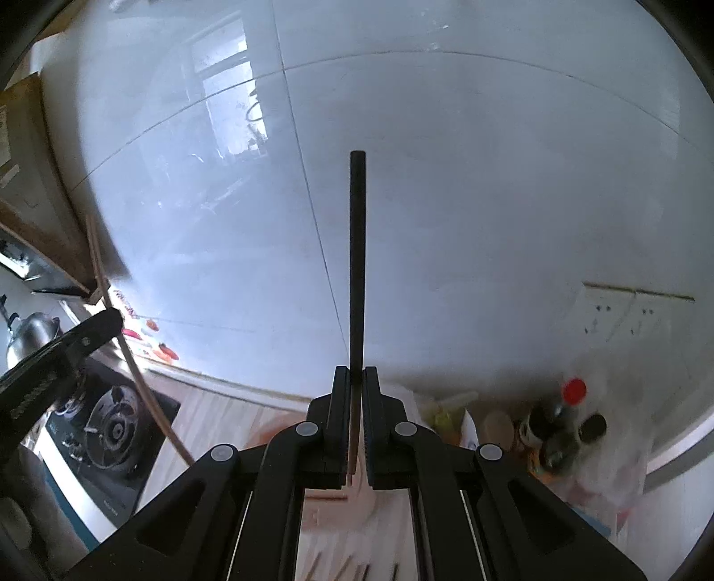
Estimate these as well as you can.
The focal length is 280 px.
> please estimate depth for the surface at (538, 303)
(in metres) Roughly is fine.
The surface at (538, 303) sits about 0.22 metres away.
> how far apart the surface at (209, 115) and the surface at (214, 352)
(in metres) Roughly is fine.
The distance is about 0.37 metres.
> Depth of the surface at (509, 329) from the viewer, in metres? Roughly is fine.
The surface at (509, 329) sits about 0.25 metres away.
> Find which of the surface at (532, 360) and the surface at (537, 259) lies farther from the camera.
The surface at (532, 360) is further away.
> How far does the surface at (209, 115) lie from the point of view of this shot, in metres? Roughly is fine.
Approximately 0.16 metres.
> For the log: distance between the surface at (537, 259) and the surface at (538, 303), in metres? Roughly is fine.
Best guess: 0.05 metres.
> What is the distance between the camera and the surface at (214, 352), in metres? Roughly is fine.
Close to 0.42 metres.
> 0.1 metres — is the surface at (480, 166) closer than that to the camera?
No
